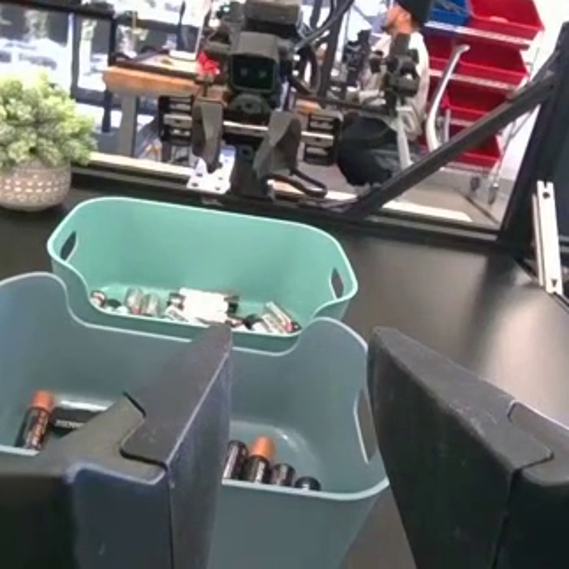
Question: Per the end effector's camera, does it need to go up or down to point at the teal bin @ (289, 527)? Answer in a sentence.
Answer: From the wrist cam's viewpoint, getting the tool on the teal bin @ (289, 527) means going down.

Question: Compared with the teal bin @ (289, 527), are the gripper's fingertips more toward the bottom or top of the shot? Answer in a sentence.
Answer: The gripper's fingertips are nearer the top of the shot than the teal bin @ (289, 527).

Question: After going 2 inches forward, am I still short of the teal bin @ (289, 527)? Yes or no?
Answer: Yes

